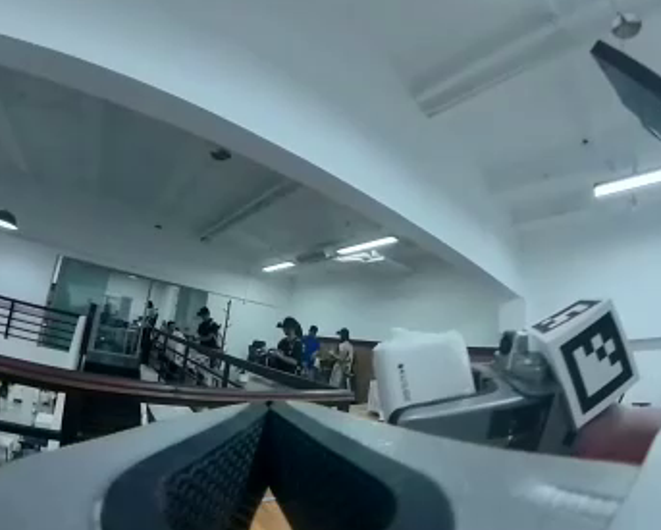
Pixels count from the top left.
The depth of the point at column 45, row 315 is 3.93 m.
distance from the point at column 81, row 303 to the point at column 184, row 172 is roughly 3.48 m
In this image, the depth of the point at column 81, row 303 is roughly 4.41 m.
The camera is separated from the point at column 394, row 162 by 2.10 m.
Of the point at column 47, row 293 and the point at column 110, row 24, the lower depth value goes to the point at column 110, row 24.
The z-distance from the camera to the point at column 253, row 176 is 4.03 m.
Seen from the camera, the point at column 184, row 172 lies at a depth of 3.92 m.
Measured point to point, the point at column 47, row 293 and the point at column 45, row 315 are 0.44 m apart.
